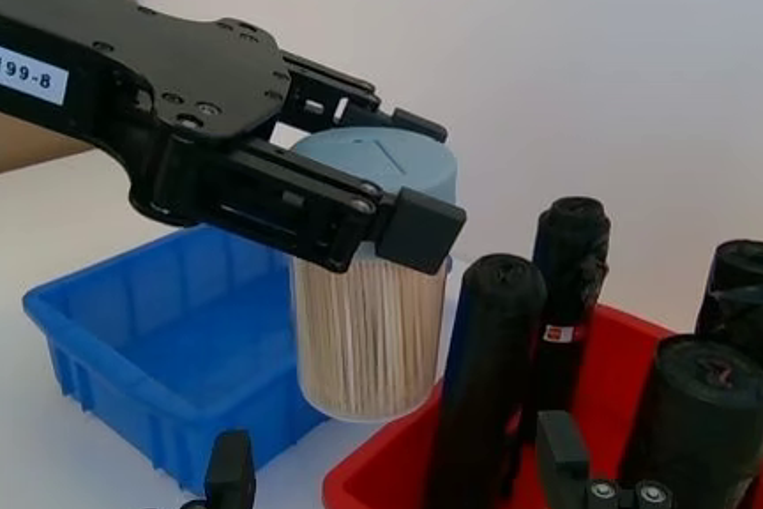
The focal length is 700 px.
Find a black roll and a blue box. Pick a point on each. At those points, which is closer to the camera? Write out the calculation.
Black roll: pixel (500, 290), depth ≈ 29.3 cm
Blue box: pixel (172, 334), depth ≈ 52.1 cm
Comparison: 29.3 < 52.1
Closer: black roll
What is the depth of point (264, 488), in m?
0.40
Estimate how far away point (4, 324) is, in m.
0.52
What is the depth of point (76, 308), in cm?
45.8
